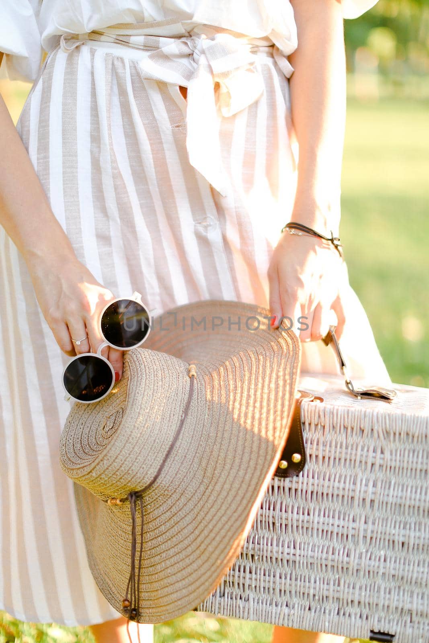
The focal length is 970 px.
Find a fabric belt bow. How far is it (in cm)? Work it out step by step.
Location: (199, 83)
Opposite edges: (95, 31), (228, 115)
Apparent size = √((228 − 95)² + (115 − 31)²) = 157 px
Physical size ≈ 19.7 cm
Depth = focal length × physical size ÷ apparent size = 970 × 19.7 ÷ 157 = 121.7 cm
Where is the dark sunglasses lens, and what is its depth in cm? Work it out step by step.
Location: (125, 323)
Opposite edges: (113, 345), (138, 302)
Apparent size = √((138 − 113)² + (345 − 302)²) = 50 px
Physical size ≈ 5.6 cm
Depth = focal length × physical size ÷ apparent size = 970 × 5.6 ÷ 50 = 108.6 cm
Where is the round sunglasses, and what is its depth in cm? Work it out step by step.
Location: (115, 335)
Opposite edges: (74, 399), (141, 296)
Apparent size = √((141 − 74)² + (399 − 296)²) = 123 px
Physical size ≈ 14.0 cm
Depth = focal length × physical size ÷ apparent size = 970 × 14.0 ÷ 123 = 110.4 cm
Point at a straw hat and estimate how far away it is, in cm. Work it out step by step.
Location: (181, 454)
Opposite edges: (119, 611), (240, 302)
Apparent size = √((240 − 119)² + (611 − 302)²) = 332 px
Physical size ≈ 36.7 cm
Depth = focal length × physical size ÷ apparent size = 970 × 36.7 ÷ 332 = 107.2 cm
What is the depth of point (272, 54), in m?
1.273
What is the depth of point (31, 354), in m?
1.231
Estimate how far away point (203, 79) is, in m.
1.190
